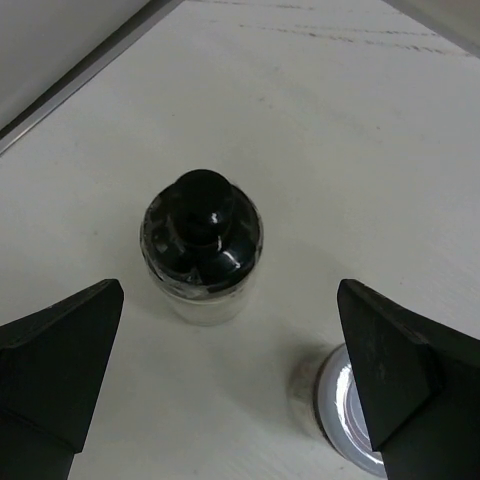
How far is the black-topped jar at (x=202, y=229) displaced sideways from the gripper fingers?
left by 1.1 centimeters
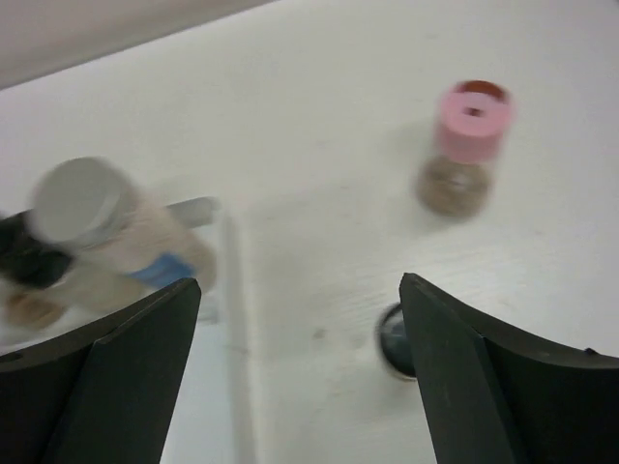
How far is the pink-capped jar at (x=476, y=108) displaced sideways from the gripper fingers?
right by 11.4 centimeters
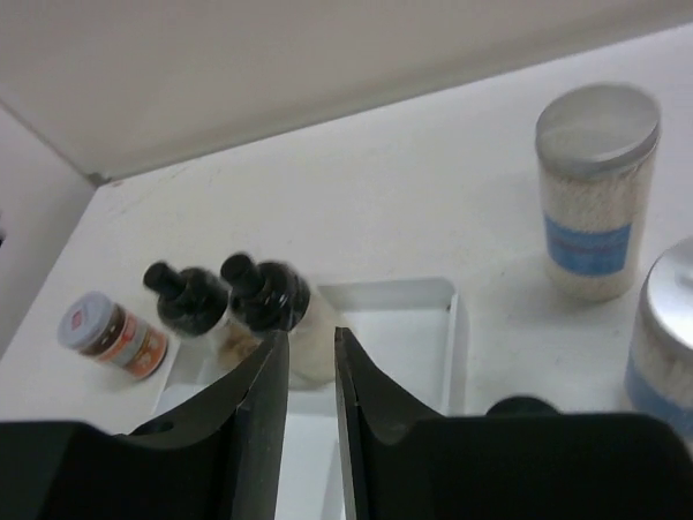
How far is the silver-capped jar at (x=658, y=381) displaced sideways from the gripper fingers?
right by 15.7 centimeters
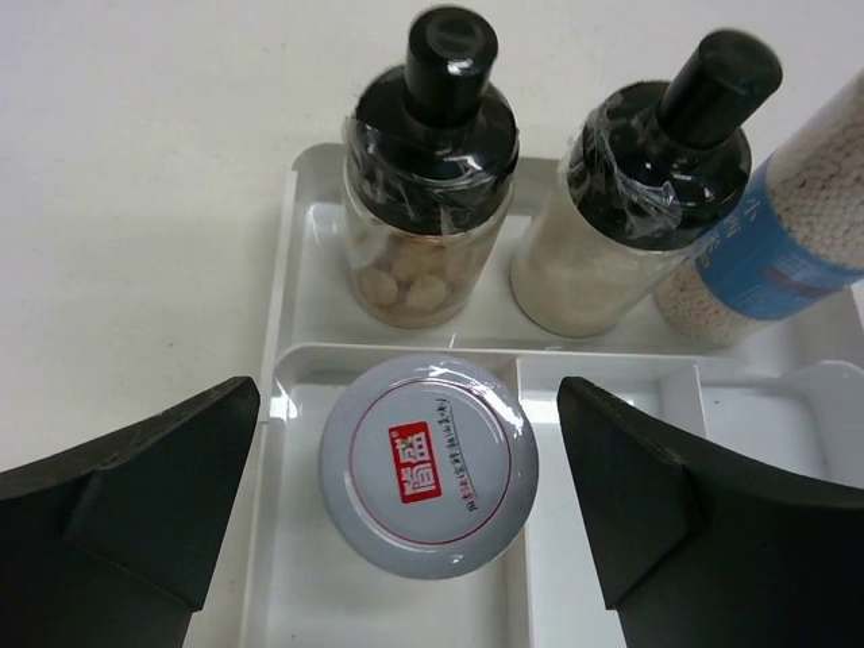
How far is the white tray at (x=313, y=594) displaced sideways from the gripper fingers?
left by 4.0 centimeters
